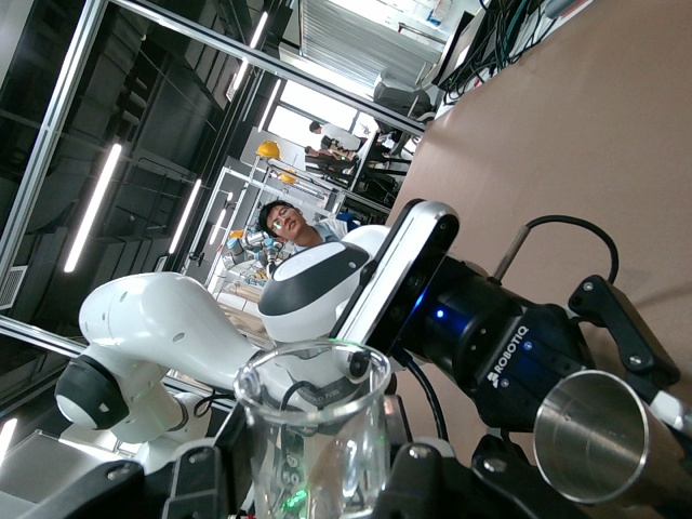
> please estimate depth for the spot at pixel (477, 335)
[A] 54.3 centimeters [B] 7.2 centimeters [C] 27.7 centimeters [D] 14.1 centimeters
[C]
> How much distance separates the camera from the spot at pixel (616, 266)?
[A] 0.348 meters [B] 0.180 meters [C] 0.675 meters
[A]
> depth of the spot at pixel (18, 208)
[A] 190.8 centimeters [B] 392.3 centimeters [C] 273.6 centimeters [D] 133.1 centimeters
[D]
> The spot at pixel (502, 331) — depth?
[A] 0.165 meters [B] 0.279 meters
[B]
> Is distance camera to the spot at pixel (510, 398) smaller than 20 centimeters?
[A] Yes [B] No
[B]
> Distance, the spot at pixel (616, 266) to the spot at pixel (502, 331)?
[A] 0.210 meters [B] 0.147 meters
[B]
